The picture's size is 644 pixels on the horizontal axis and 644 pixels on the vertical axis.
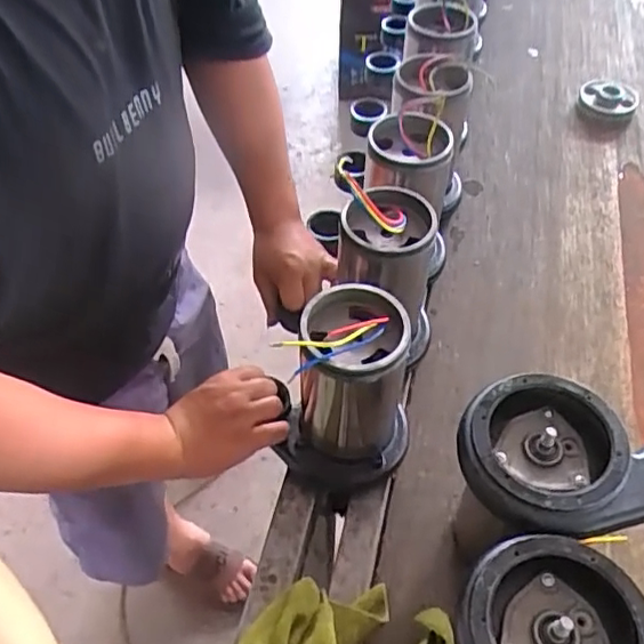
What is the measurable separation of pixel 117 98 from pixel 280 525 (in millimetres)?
403

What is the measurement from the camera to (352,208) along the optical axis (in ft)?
2.108

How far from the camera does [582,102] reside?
3.571ft

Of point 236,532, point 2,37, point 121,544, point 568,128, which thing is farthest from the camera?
point 236,532

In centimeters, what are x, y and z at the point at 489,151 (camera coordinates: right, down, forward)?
(26.0, -26.5, 102.2)

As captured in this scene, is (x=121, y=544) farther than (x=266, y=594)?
Yes

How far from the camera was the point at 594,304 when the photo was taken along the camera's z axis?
813 mm

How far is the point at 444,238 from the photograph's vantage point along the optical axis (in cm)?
85.9

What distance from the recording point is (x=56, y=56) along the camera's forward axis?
462mm

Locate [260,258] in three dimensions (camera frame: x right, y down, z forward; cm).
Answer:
(-6.9, -7.1, 74.1)

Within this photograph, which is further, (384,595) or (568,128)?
(568,128)

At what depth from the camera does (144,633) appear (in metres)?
1.318

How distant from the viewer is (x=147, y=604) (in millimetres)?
1336

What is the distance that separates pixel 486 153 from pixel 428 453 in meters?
0.546

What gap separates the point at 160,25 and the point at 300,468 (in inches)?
16.81

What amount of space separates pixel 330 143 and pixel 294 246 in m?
1.483

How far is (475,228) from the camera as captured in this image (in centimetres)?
89.2

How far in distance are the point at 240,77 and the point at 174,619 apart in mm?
1097

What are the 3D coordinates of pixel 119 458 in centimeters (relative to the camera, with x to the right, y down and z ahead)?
(-16.7, 11.3, 54.3)

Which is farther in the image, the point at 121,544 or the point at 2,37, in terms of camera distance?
the point at 121,544

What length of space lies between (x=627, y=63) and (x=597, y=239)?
1.753 feet

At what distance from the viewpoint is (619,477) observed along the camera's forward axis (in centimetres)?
45.4

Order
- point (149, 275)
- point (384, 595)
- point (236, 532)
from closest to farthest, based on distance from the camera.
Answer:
1. point (384, 595)
2. point (149, 275)
3. point (236, 532)
